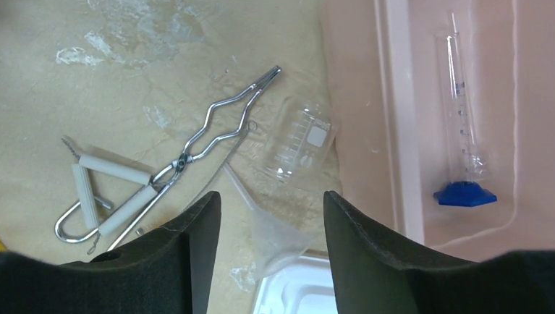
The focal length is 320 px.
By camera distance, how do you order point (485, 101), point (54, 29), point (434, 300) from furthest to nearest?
point (485, 101)
point (54, 29)
point (434, 300)

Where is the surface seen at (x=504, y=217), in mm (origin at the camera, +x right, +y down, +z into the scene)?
(231, 61, 316)

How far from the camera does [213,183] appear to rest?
11.34 inches

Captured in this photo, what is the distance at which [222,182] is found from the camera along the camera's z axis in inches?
11.42

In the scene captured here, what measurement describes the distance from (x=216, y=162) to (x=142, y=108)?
78 mm

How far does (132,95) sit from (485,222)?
1.193ft

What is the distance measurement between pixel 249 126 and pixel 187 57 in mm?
79

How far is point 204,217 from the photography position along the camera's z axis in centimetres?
11.3

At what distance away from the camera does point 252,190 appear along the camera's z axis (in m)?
0.298

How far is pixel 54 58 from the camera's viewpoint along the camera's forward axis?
0.802 feet

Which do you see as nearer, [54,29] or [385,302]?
[385,302]

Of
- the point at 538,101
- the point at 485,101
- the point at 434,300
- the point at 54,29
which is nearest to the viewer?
the point at 434,300

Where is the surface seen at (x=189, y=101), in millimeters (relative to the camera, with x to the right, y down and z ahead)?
(-77, -48, 273)

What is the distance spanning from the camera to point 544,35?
0.846 ft

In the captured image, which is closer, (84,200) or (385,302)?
(385,302)

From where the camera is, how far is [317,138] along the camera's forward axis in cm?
30.6

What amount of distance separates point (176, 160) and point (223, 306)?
0.504 feet

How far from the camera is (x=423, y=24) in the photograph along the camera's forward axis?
1.013 ft

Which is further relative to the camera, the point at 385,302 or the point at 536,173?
the point at 536,173

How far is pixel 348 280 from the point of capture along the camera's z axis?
99 mm

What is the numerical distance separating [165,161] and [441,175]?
0.282 metres

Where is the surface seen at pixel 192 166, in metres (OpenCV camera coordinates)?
(-0.076, 0.008, 0.282)

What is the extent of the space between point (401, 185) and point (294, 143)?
146mm
